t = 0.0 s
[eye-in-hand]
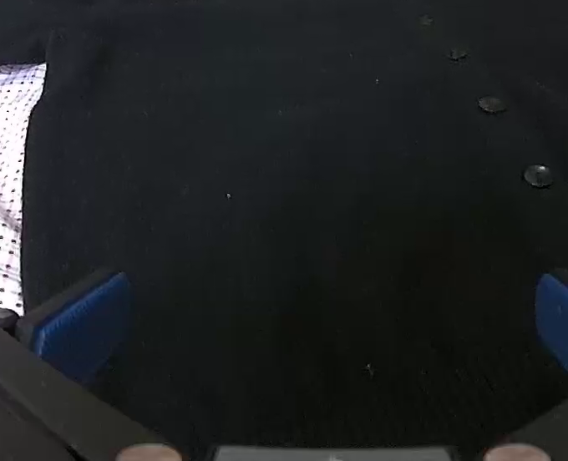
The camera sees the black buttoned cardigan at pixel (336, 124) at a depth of 269 mm.
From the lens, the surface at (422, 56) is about 316 mm away.
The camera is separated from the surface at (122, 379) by 190 mm.
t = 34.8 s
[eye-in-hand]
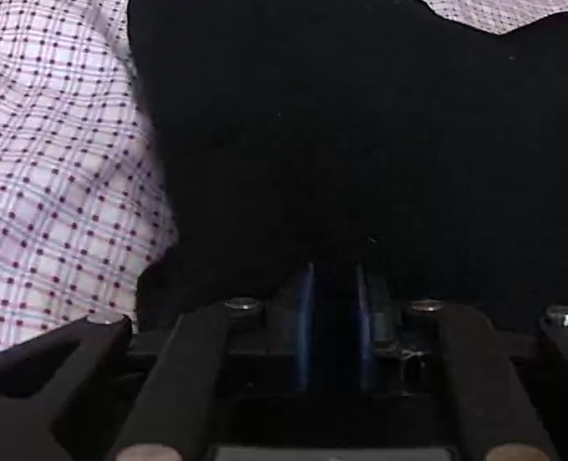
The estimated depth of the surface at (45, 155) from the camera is 206 mm.
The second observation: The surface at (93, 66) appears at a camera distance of 246 mm.
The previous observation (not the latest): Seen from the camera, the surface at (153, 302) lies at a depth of 211 mm.
